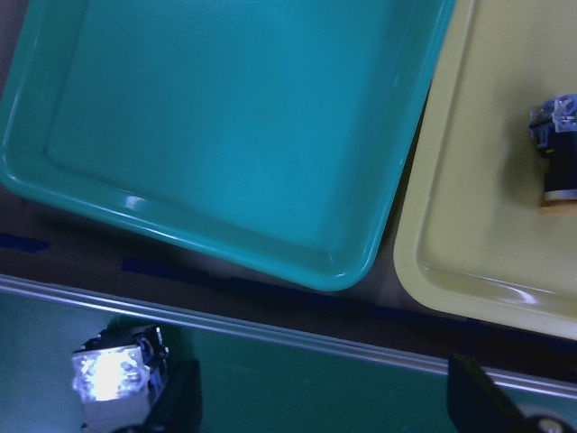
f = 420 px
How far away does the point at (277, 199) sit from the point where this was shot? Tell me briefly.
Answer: From the viewpoint of this photo, the point at (277, 199) is 28.4 cm away.
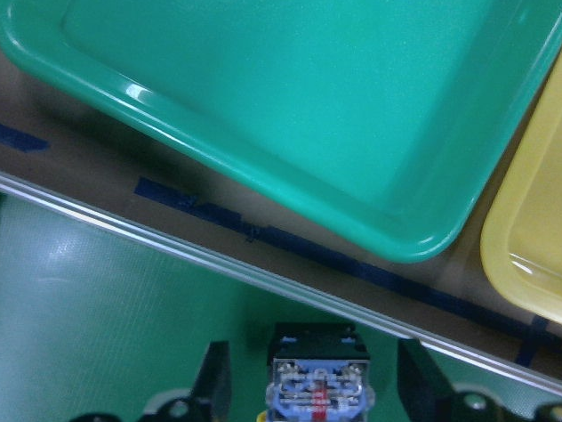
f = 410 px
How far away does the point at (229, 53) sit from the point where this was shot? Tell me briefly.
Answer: From the viewpoint of this photo, the point at (229, 53) is 21.8 cm away.
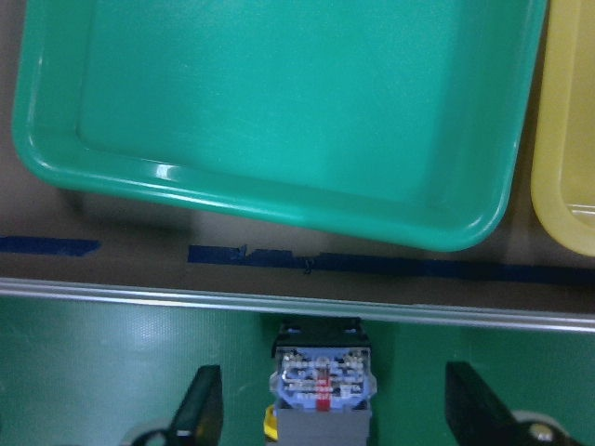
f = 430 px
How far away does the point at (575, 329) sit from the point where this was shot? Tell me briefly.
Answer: From the viewpoint of this photo, the point at (575, 329) is 17.5 cm away.
